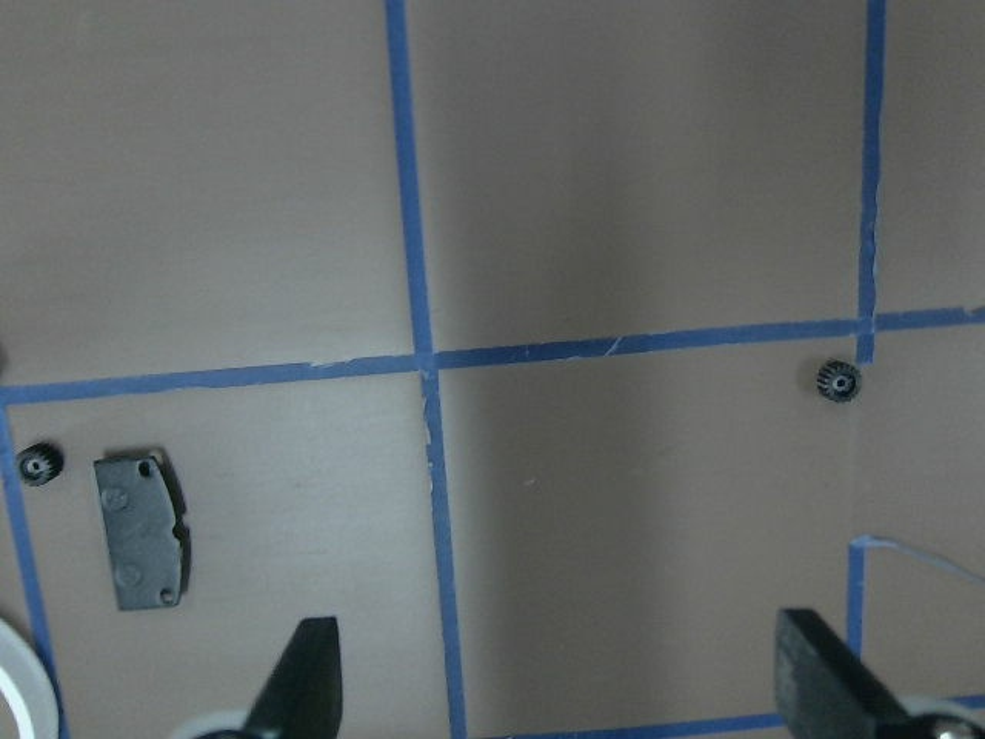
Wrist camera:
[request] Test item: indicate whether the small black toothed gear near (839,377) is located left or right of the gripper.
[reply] The small black toothed gear near (839,377)? right.
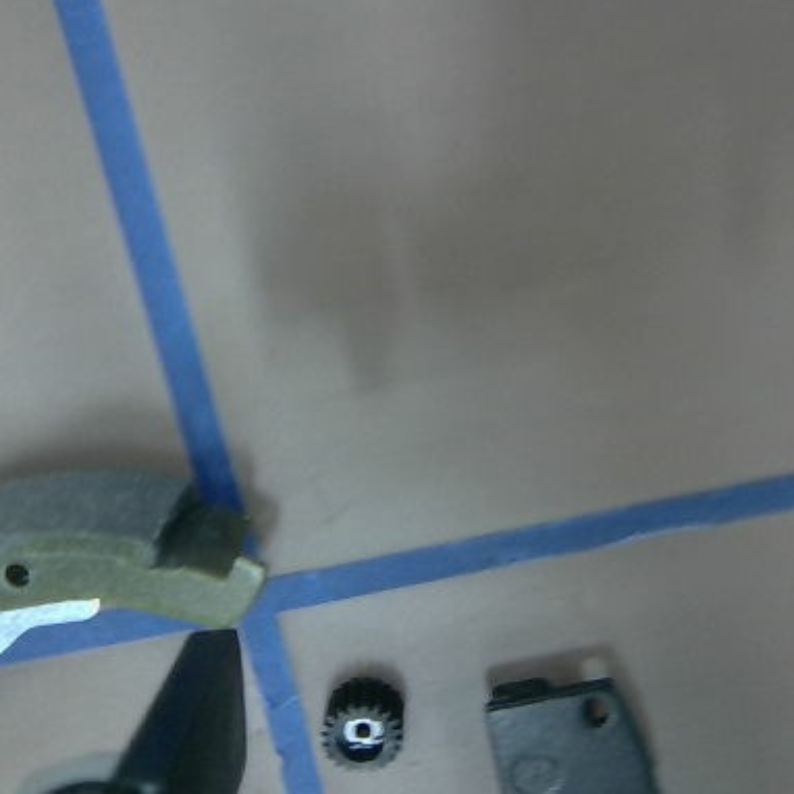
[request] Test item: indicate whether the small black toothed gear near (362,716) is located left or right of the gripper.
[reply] The small black toothed gear near (362,716)? left.
